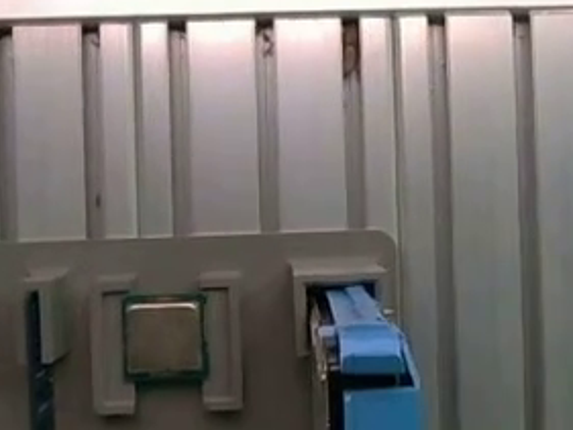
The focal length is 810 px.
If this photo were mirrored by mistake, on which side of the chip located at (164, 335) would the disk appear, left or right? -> Left.
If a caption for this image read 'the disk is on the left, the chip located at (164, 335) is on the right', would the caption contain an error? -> Yes.
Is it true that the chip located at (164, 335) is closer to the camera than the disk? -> No.
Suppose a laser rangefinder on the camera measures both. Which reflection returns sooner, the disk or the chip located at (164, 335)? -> The disk.
